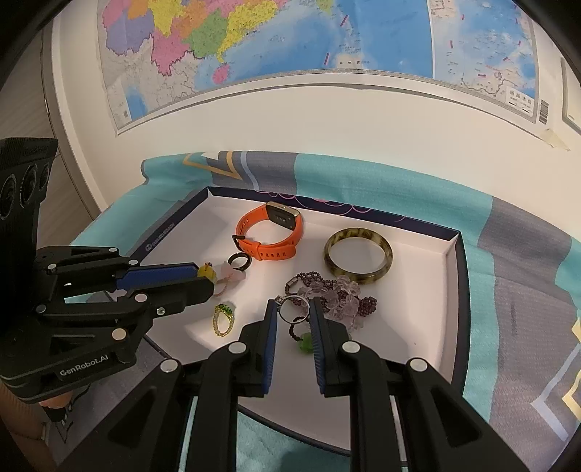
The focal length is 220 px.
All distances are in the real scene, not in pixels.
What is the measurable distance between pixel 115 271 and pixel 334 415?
16.6 centimetres

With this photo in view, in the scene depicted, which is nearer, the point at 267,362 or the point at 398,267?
the point at 267,362

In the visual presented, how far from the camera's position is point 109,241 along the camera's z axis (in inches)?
10.84

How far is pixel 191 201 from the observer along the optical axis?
256mm

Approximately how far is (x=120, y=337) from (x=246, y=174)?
29.7 centimetres

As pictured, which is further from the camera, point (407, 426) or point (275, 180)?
point (275, 180)

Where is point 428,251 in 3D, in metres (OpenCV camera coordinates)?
(0.130, 0.000, 0.184)

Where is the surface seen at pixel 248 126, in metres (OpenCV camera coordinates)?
(-0.063, -0.183, 0.287)

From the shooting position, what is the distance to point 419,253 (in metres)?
0.18

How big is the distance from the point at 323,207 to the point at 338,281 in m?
0.08

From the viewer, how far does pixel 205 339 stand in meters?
0.15

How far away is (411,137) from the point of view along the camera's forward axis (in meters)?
0.20

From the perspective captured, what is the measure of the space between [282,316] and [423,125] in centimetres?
23.8

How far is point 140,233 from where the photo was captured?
27.4 centimetres

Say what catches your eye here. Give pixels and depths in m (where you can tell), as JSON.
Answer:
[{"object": "map", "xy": [290, 44]}, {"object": "tray", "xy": [418, 326], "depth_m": 0.140}, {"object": "silver ring", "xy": [292, 309]}, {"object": "green bead", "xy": [304, 341], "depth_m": 0.139}]

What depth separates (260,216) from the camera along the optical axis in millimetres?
241

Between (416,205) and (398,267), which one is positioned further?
(416,205)

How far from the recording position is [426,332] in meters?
0.14
